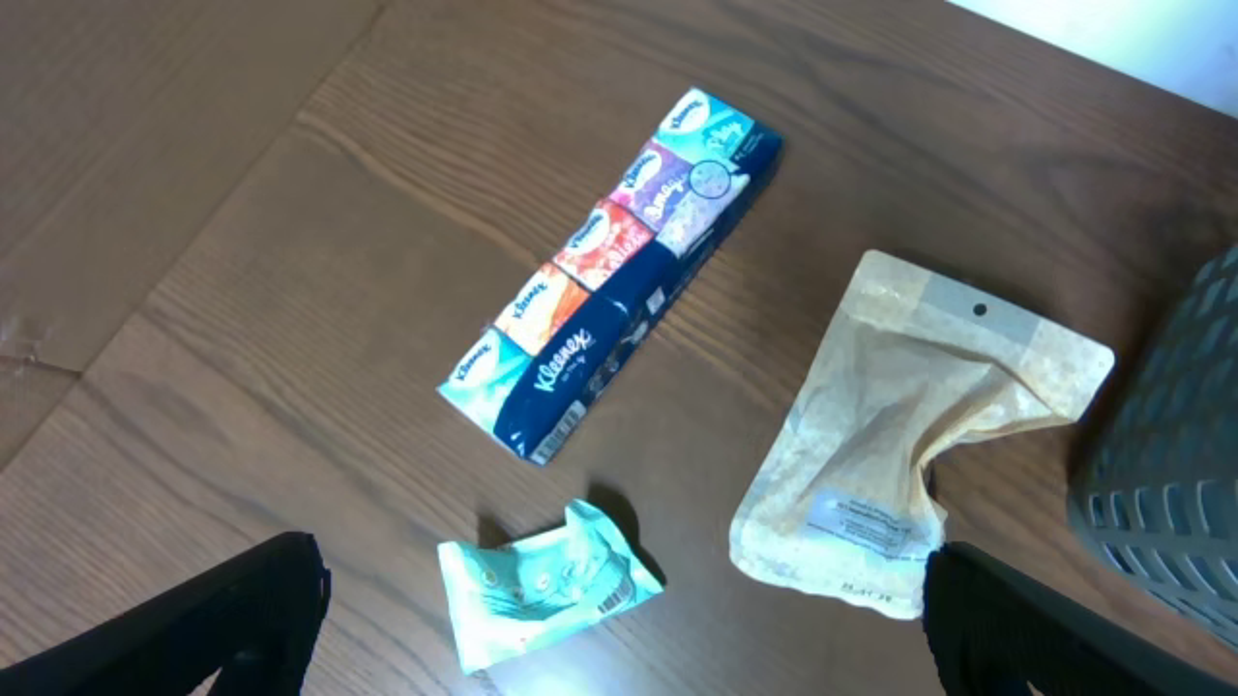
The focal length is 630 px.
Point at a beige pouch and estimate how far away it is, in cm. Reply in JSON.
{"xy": [943, 368], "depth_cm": 37.7}
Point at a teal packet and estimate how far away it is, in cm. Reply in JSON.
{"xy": [534, 588], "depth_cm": 37.9}
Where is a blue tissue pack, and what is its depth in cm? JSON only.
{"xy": [629, 260], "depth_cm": 39.1}
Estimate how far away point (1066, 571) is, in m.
0.378
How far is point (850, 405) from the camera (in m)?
0.399
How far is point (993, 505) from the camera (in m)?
0.391
